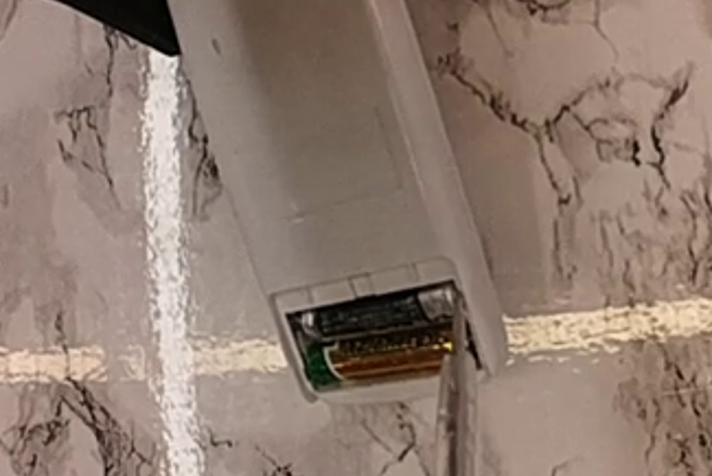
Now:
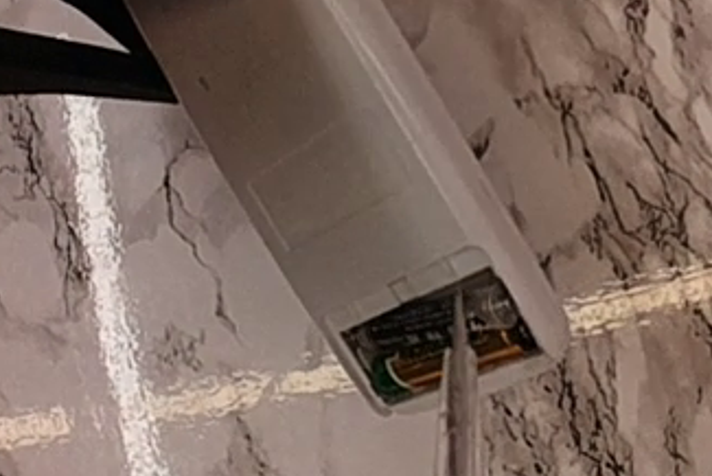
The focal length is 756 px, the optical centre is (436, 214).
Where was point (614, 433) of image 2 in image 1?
out of view
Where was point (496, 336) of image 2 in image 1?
moved
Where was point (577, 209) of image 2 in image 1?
out of view
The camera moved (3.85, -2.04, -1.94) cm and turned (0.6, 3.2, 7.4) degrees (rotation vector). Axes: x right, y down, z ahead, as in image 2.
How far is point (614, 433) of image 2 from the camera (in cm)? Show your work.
Same point in image 1: out of view, so can't triangulate
Depth ≈ 21.3 cm
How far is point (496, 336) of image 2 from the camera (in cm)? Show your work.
Same point in image 1: it moved, so can't triangulate
Depth ≈ 15.7 cm
